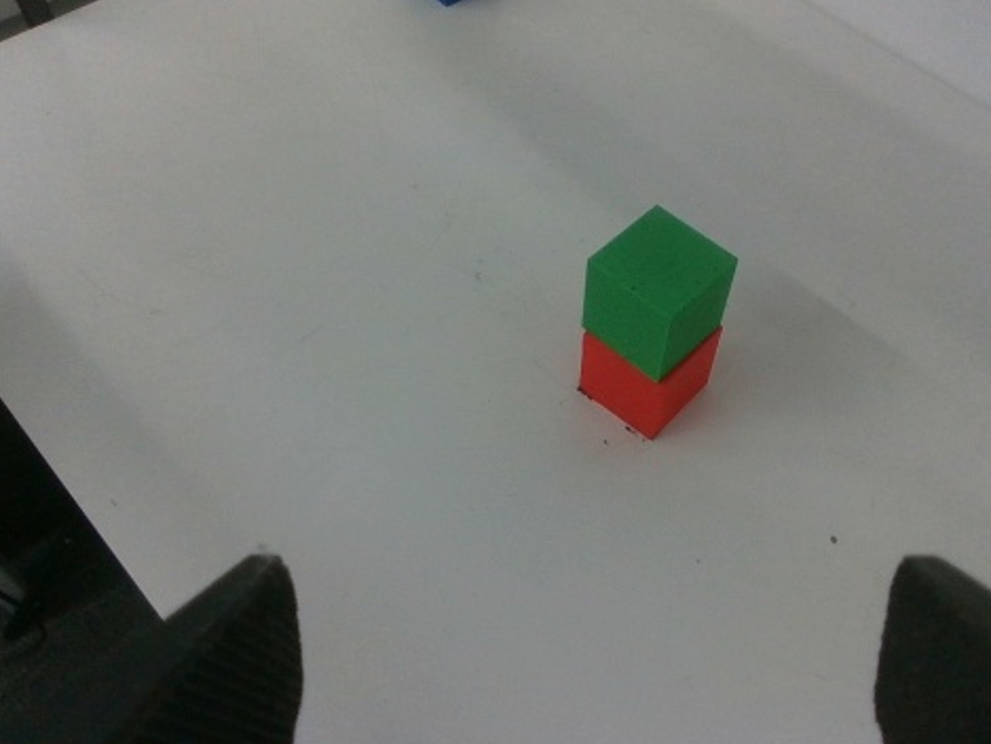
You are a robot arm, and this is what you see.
> side-to-side offset of the green cube from fingertips
(Unit: cm)
4.8 right
> After a 20 cm push forward along its pointing axis, is the end effector still shy of the green cube? Reply YES or NO.
YES.
